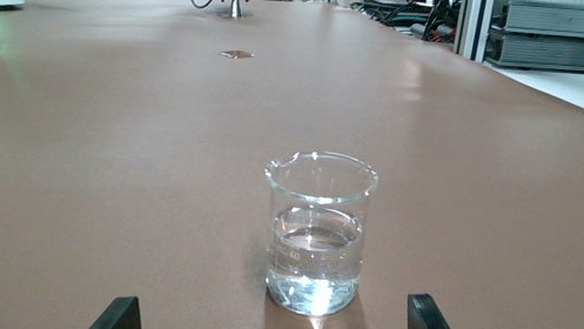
The length of the tumbler seen at x=320, y=234 is about 7.6 centimetres.
The real width of the tumbler seen at x=320, y=234 is roughly 4.2 centimetres.
